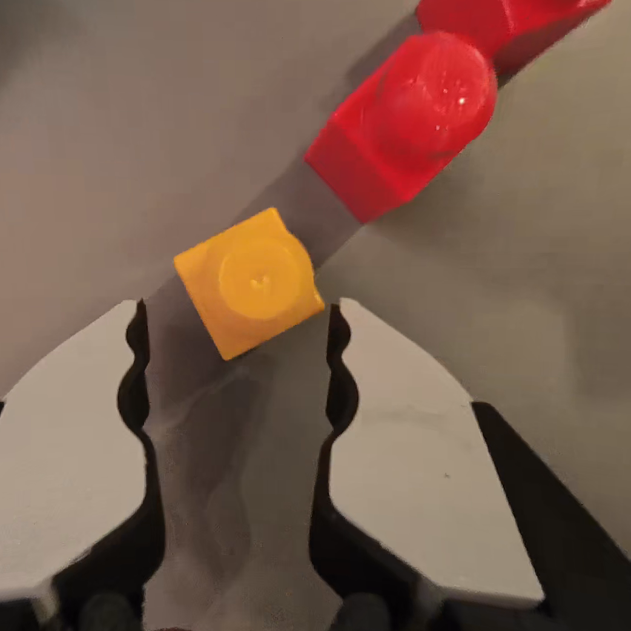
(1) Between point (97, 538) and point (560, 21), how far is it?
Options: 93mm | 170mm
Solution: 170mm
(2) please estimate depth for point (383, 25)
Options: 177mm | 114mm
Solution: 177mm
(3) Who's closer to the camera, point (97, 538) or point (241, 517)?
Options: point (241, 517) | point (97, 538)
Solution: point (97, 538)
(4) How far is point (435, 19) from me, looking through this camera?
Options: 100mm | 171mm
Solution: 171mm
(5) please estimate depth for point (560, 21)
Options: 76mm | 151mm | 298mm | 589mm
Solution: 151mm
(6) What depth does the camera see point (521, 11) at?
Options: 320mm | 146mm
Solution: 146mm
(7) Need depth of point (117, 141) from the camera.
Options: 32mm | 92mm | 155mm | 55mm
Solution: 155mm
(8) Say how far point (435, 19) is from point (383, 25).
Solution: 17mm
